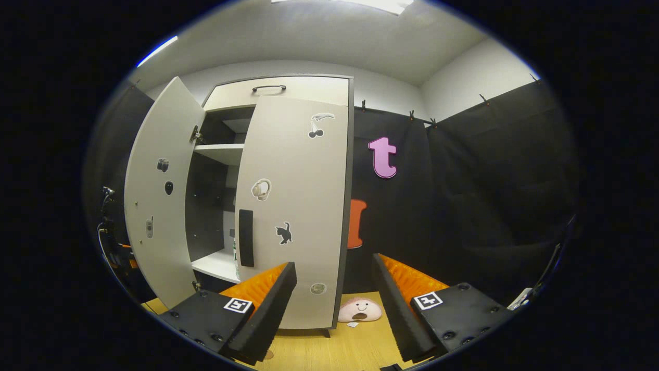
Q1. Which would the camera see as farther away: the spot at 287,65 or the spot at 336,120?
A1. spot at 287,65

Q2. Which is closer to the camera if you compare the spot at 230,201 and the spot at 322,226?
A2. spot at 322,226

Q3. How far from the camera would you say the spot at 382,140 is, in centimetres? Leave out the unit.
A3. 97

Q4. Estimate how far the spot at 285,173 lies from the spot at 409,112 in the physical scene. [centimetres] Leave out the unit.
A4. 120

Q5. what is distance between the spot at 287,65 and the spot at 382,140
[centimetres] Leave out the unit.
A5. 174

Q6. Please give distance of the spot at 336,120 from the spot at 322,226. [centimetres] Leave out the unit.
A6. 37

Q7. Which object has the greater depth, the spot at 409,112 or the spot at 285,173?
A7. spot at 409,112

